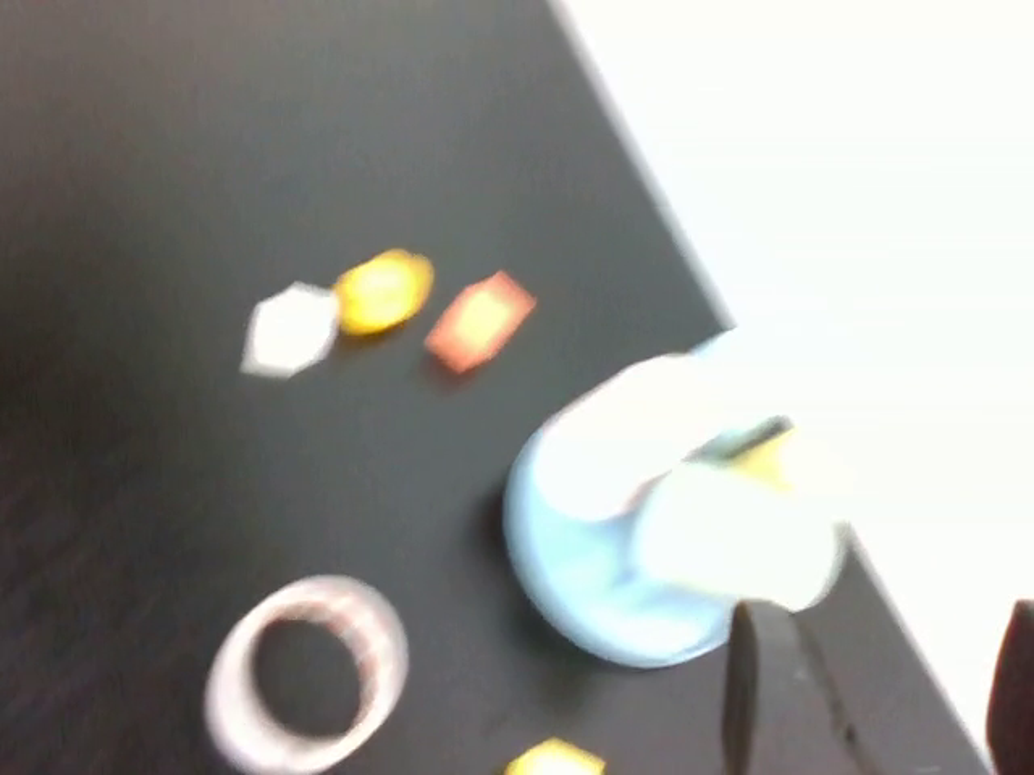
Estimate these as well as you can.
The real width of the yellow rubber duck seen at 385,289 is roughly 48 millimetres.
